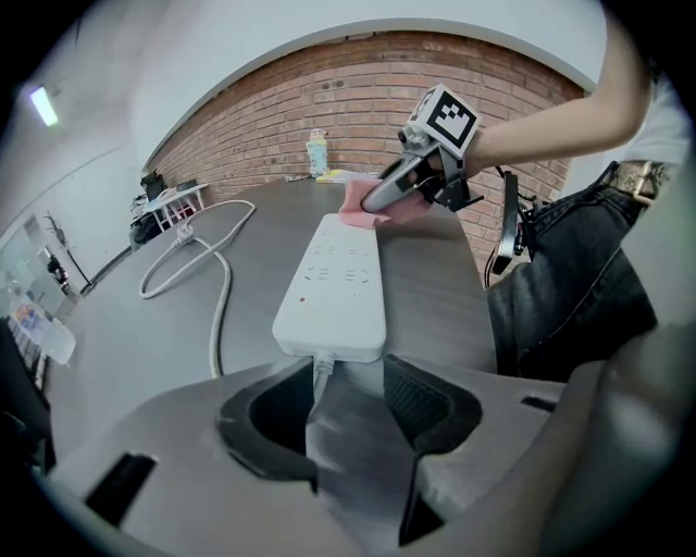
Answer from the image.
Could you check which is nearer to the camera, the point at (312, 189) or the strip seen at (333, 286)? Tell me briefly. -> The strip seen at (333, 286).
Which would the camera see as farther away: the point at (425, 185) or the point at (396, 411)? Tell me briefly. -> Probably the point at (425, 185).
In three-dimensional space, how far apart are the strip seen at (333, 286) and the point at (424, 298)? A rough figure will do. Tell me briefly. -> About 10 cm, straight-line.
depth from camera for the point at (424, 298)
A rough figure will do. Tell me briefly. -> 17 cm or so.
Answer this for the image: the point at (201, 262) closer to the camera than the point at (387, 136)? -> yep
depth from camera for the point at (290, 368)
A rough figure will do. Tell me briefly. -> Maybe 9 cm.
